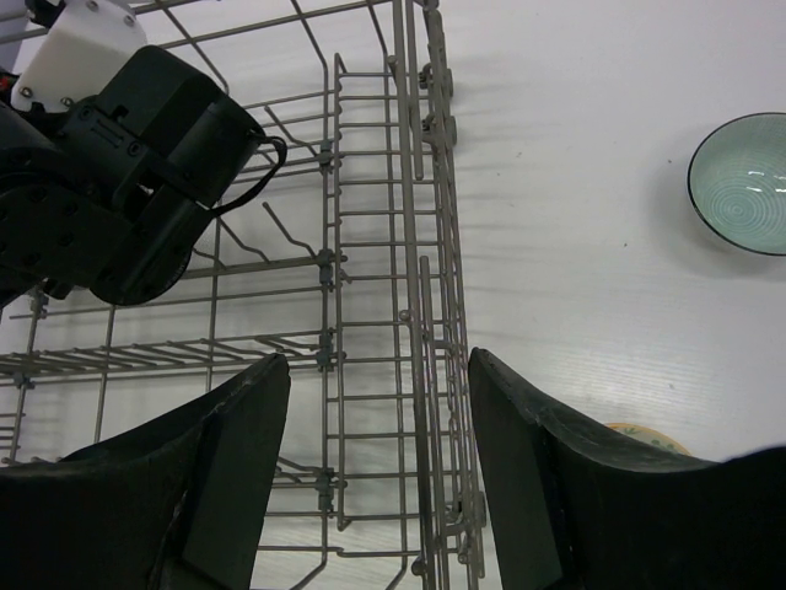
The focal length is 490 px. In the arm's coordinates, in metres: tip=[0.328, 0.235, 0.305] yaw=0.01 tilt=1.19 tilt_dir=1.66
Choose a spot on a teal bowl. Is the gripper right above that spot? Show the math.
Teal bowl: at (743, 181)
Where the gripper would land: (461, 418)
Gap right in the image ~ 0.235 m
Gap up in the image ~ 0.174 m
Image right, in the arm's axes = (cos(yaw), sin(yaw)) = (cos(0.01), sin(0.01)) = (1.000, 0.010)
Image up, in the arm's axes = (-sin(yaw), cos(yaw)) = (-0.010, 1.000)
Move = gap right * image right + gap up * image up = 0.235 * (1.000, 0.010) + 0.174 * (-0.010, 1.000) = (0.233, 0.176) m
Goal = tip + move = (0.328, 0.235) + (0.233, 0.176) = (0.561, 0.411) m
Distance to move = sqrt(0.233**2 + 0.176**2) = 0.292 m
Lined up (within 0.02 m)? 0.292 >= 0.02, so no
